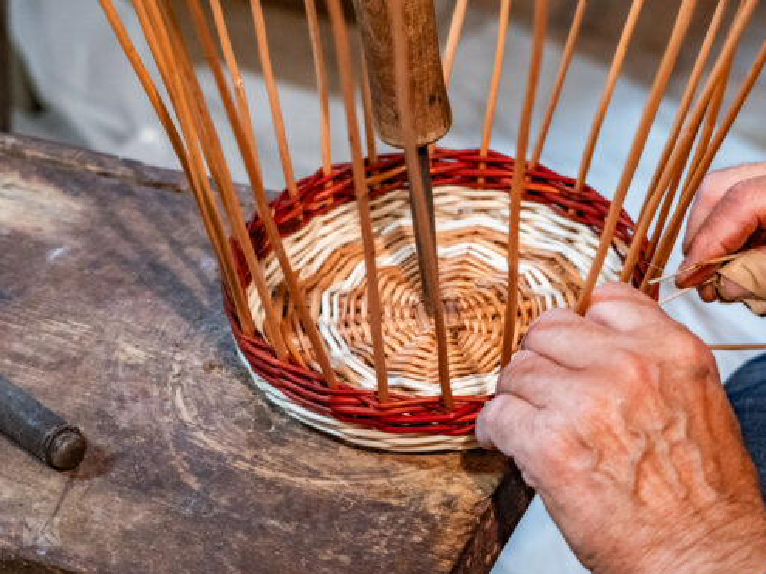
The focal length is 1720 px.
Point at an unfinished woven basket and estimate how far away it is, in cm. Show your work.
Location: (400, 283)
Edge pixels: (257, 386), (598, 194)
Span in pixels = √((598 − 257)² + (386 − 194)²) = 391 px
Real span ≈ 18.8 cm
Distance from the camera = focal length × real span ÷ span in pixels = 1720 × 18.8 ÷ 391 = 82.7 cm
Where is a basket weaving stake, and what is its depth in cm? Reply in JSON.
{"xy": [308, 0], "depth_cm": 79.2}
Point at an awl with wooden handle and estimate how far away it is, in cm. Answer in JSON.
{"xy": [418, 54], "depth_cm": 70.4}
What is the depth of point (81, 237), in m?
0.872
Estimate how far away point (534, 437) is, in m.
0.700
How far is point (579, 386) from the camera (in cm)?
70.5
